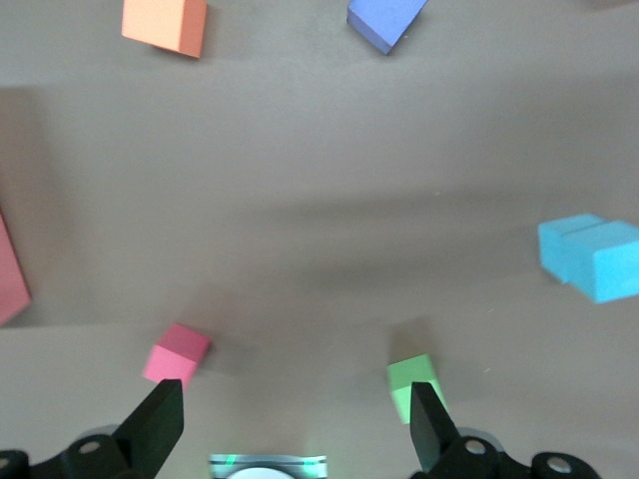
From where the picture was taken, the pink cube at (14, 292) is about 54.1cm away.
